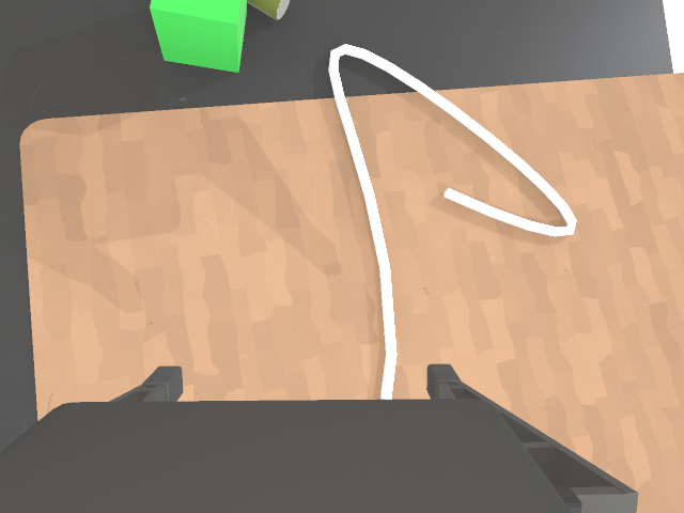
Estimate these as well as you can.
Gripper-to-cube alignment offset, please. 4.4 cm left and 12.6 cm up should do it.
Give the along-axis distance from the fingertip plane to the cube. 5.6 cm in the pointing direction.
Homework: in the wrist camera image, how far above or below the gripper axis is pixel (279, 89)? Shift 10.8 cm up to line up.
Which way must you shift to be aligned with pixel (200, 70): left or right? The answer is left.
How far to the left or right of where the gripper is pointing is pixel (3, 52)? Estimate: 13.1 cm left.
Could you work out how far sideways the hand must move to line up with pixel (279, 89)? Looks like 1.6 cm left.
Tell me whether pixel (200, 70) is above or below the gripper axis in the wrist view, and how far. 11.6 cm up in the tool frame.
